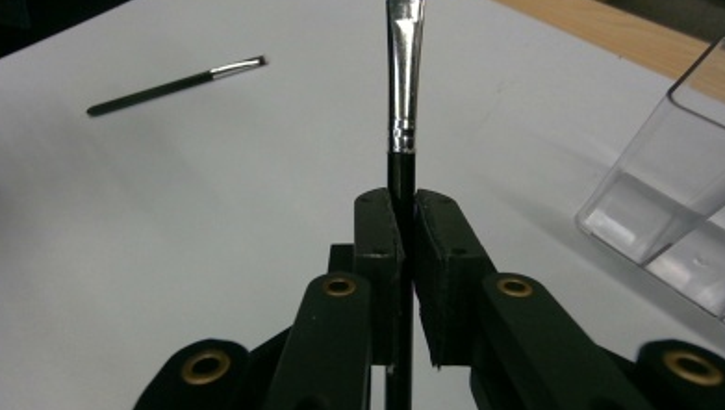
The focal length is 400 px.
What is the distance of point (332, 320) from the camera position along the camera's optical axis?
0.06 meters

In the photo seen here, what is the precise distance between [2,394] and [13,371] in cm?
1.1

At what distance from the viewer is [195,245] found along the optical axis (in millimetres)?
251

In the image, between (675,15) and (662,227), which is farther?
(675,15)

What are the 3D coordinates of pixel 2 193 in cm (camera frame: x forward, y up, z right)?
(28.2, 0.8, -25.1)

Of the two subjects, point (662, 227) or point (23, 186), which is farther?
point (23, 186)

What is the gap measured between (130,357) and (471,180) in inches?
8.81

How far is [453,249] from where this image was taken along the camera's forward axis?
7.6 cm

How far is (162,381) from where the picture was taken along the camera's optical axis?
0.05 meters

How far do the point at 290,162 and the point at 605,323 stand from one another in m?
0.21

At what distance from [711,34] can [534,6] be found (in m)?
1.31

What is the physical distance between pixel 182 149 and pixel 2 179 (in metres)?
0.13

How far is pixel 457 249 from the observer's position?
0.08m

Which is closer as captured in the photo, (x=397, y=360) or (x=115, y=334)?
(x=397, y=360)

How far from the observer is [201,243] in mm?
252

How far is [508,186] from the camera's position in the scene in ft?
0.85

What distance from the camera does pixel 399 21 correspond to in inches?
3.42

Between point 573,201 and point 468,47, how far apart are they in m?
0.16

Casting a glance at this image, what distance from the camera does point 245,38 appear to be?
1.195ft

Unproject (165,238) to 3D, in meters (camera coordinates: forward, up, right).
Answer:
(0.255, -0.021, -0.124)

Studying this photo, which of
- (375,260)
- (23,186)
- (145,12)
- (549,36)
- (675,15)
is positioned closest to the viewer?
(375,260)

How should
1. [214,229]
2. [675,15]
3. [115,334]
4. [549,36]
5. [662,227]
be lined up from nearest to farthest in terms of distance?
1. [662,227]
2. [115,334]
3. [214,229]
4. [549,36]
5. [675,15]

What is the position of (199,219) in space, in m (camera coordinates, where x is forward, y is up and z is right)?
(0.261, -0.010, -0.105)
